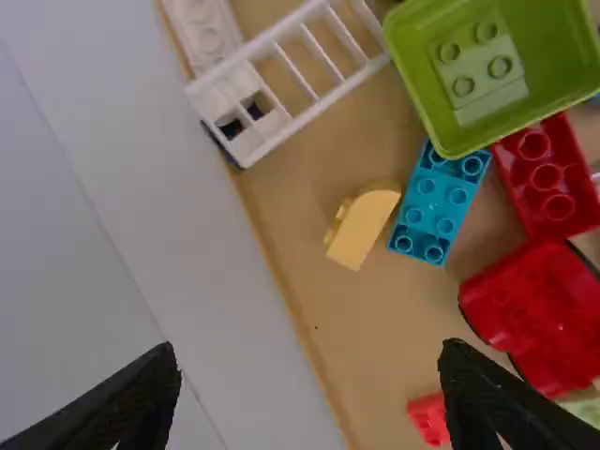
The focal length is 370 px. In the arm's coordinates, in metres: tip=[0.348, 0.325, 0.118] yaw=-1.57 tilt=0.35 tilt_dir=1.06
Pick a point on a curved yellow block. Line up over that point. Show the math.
Curved yellow block: pixel (363, 215)
Where the gripper would land: (371, 238)
Gap right in the picture ≈ -0.005 m
Gap up in the picture ≈ 0.012 m
Picture right, in the arm's axes = (cos(yaw), sin(yaw)) = (cos(-1.57), sin(-1.57)) = (0.001, -1.000)
Picture up, in the arm's axes = (-sin(yaw), cos(yaw)) = (1.000, 0.001)
Move = gap right × picture right + gap up × picture up = -0.005 × (0.001, -1.000) + 0.012 × (1.000, 0.001) = (0.012, 0.005) m
Target = tip + move = (0.348, 0.325) + (0.012, 0.005) = (0.360, 0.330) m
Distance to move = √(0.012² + 0.005²) = 0.013 m
Lined up before the move (within 0.02 m)? 0.013 < 0.02, so yes
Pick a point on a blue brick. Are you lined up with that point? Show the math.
Blue brick: pixel (442, 187)
Where the gripper would land: (371, 238)
Gap right in the picture ≈ 0.033 m
Gap up in the picture ≈ 0.026 m
Picture right, in the arm's axes = (cos(yaw), sin(yaw)) = (cos(-1.57), sin(-1.57)) = (0.001, -1.000)
Picture up, in the arm's axes = (-sin(yaw), cos(yaw)) = (1.000, 0.001)
Move = gap right × picture right + gap up × picture up = 0.033 × (0.001, -1.000) + 0.026 × (1.000, 0.001) = (0.026, -0.033) m
Target = tip + move = (0.348, 0.325) + (0.026, -0.033) = (0.374, 0.292) m
Distance to move = √(0.026² + (-0.033)²) = 0.042 m
Lined up (within 0.02 m)? 0.042 ≥ 0.02, so no
